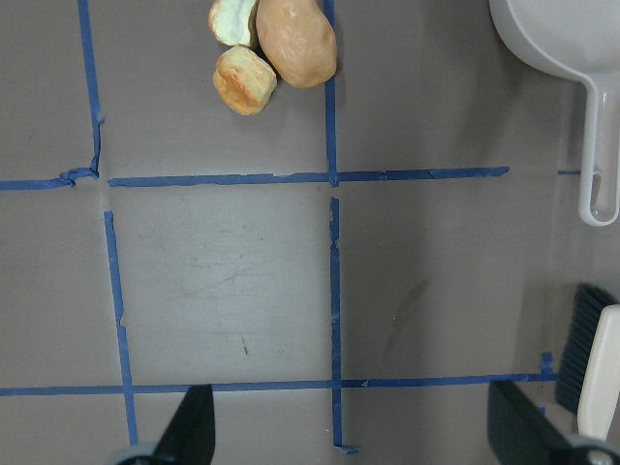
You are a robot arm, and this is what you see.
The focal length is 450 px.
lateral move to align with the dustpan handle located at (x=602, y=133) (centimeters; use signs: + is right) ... 24.3
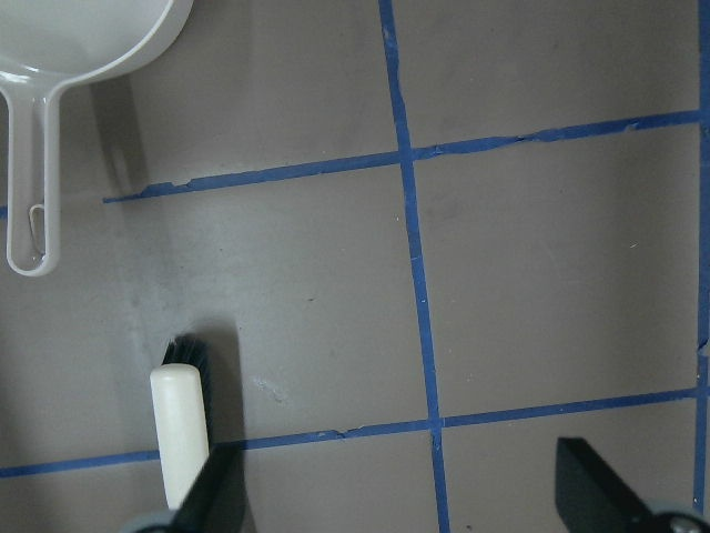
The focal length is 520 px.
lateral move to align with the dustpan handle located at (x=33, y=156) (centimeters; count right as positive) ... -23.2
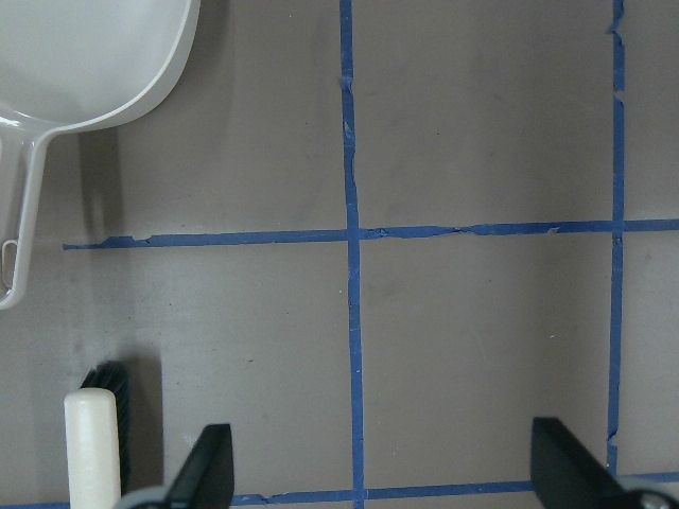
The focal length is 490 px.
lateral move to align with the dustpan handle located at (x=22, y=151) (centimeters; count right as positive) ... -24.6
